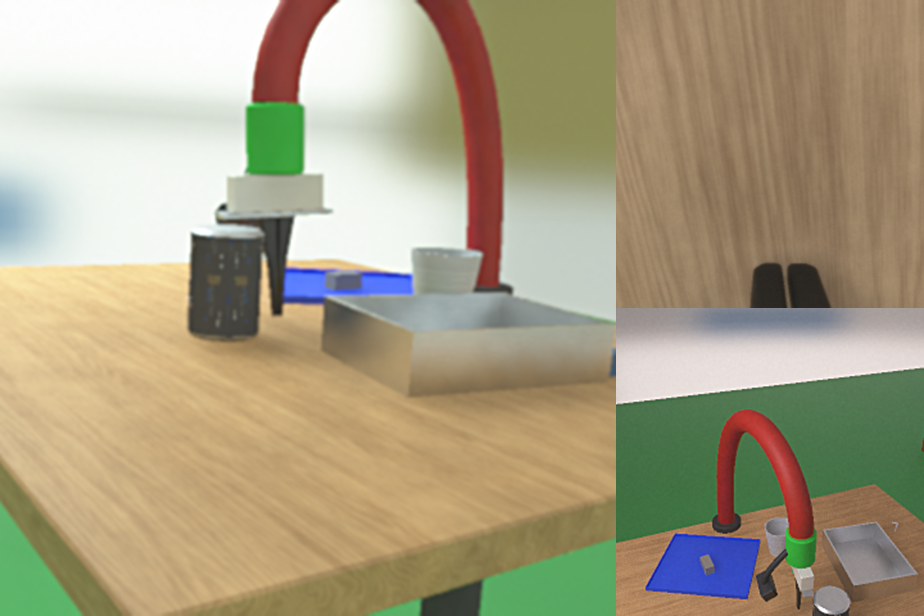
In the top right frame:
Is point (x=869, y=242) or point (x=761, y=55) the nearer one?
point (x=761, y=55)
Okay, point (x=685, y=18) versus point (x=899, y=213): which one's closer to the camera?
point (x=685, y=18)
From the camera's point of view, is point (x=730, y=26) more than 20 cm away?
no
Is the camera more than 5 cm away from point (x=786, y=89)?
yes
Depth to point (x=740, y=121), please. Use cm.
10.6 cm
